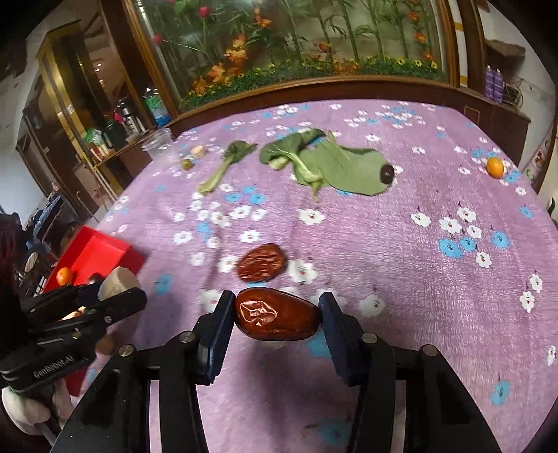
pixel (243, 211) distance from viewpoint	25.1 cm.
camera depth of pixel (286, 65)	90.9 cm.
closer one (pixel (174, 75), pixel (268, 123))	Pixel (268, 123).
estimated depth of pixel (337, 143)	31.1 cm.
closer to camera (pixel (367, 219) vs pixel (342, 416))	Pixel (342, 416).
